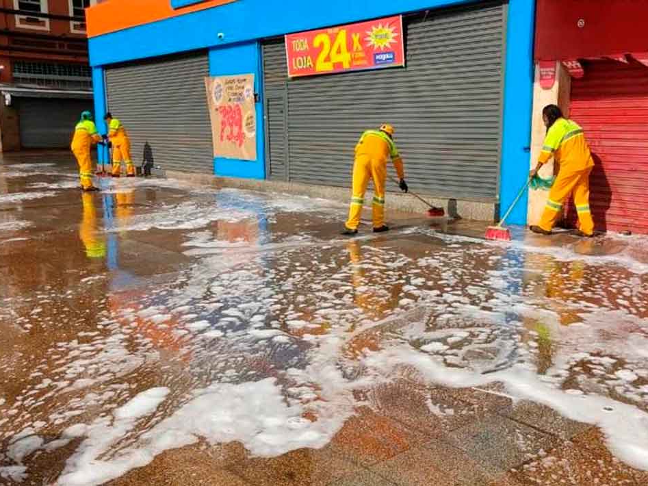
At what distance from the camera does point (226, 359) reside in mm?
4132

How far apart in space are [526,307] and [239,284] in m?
2.62

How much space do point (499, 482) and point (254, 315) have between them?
2713mm

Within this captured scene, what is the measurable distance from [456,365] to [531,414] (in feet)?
2.39

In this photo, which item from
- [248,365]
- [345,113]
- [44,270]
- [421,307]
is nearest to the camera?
[248,365]

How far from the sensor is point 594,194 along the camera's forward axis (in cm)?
829

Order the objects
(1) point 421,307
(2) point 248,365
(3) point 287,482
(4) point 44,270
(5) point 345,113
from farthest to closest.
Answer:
(5) point 345,113 > (4) point 44,270 > (1) point 421,307 > (2) point 248,365 > (3) point 287,482

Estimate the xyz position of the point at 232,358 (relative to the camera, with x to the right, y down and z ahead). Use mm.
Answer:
(-607, 769, 4141)

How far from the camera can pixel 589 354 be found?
4107mm

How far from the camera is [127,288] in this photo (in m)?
5.94

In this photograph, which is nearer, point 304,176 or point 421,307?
point 421,307

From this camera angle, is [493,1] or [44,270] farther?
[493,1]

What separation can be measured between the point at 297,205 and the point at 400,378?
7659 mm

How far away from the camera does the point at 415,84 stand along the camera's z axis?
33.3 ft

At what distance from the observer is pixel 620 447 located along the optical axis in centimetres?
298

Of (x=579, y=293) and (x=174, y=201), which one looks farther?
(x=174, y=201)

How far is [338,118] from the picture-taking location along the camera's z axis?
11613mm

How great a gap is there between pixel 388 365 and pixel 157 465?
5.42 feet

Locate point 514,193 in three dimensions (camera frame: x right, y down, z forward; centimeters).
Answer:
(270, -70, 891)

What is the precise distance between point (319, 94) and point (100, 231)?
197 inches

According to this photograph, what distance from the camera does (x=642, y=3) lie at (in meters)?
7.21

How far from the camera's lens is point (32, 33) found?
30341 millimetres

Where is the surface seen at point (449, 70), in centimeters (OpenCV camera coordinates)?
(192, -265, 963)
